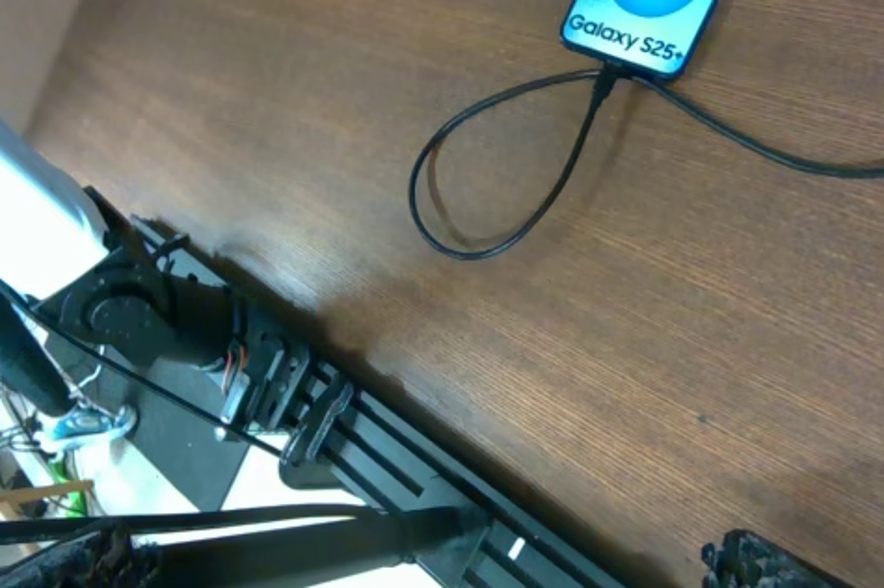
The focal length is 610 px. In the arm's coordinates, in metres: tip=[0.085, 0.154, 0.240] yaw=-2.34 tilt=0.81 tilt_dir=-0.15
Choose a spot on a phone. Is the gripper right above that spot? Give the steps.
Phone: at (641, 34)
Spot straight below the gripper: (690, 490)
Offset right in the picture ≈ -0.006 m
Offset up in the picture ≈ 0.256 m
Picture right, in the arm's axes = (cos(yaw), sin(yaw)) = (cos(-2.34), sin(-2.34)) = (-0.696, -0.718)
Picture up, in the arm's axes = (-sin(yaw), cos(yaw)) = (0.718, -0.696)
Move = offset right × picture right + offset up × picture up = -0.006 × (-0.696, -0.718) + 0.256 × (0.718, -0.696) = (0.188, -0.174) m
Goal = tip + move = (0.085, 0.154) + (0.188, -0.174) = (0.273, -0.020) m
Length of the move = √(0.188² + (-0.174)²) = 0.256 m
Lined up (within 0.02 m)? 0.256 ≥ 0.02, so no
